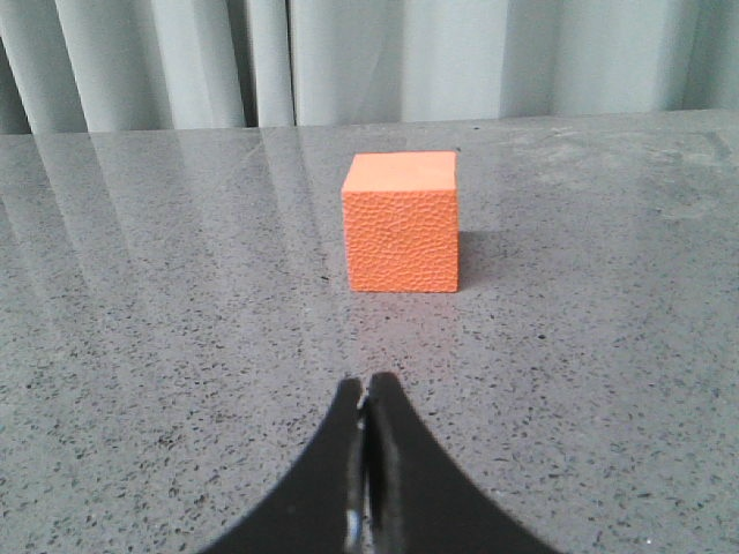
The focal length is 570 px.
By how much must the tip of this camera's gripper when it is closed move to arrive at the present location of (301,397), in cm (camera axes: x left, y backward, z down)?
(3.0, -12.3, 2.4)

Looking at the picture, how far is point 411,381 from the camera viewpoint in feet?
0.803

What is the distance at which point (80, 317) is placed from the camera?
30.9 centimetres

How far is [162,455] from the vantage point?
0.708 ft

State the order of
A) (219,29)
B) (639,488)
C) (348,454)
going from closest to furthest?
(348,454) → (639,488) → (219,29)

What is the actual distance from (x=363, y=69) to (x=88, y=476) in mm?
524

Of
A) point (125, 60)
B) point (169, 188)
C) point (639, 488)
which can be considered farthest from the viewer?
point (125, 60)

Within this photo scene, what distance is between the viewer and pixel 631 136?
1.783 feet

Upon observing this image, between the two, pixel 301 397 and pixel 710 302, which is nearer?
pixel 301 397

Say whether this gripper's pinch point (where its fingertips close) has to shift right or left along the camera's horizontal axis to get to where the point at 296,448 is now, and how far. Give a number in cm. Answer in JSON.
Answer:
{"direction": "left", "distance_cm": 2.9}

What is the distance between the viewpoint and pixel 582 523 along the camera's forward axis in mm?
180

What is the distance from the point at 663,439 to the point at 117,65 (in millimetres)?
669

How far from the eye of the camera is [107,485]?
205mm

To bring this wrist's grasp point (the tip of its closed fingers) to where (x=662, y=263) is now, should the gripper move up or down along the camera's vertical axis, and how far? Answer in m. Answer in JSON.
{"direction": "up", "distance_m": 0.032}

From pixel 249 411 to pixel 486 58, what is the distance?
49.0cm

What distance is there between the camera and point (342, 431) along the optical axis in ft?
0.294

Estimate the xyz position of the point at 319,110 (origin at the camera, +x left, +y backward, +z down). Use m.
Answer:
(0.052, -0.643, -0.173)

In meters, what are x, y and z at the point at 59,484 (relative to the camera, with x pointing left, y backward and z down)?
(0.111, -0.207, 0.080)

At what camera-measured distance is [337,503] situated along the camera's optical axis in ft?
0.231

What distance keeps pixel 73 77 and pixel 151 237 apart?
41.5 centimetres

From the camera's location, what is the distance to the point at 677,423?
0.215m

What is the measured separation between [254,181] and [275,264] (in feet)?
0.552

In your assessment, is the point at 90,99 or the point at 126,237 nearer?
the point at 126,237

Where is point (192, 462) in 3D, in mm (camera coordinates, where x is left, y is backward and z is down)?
(64, -212, 74)

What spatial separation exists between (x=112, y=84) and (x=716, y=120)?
0.655 meters

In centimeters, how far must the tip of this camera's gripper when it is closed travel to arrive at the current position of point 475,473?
9.9

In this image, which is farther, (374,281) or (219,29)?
(219,29)
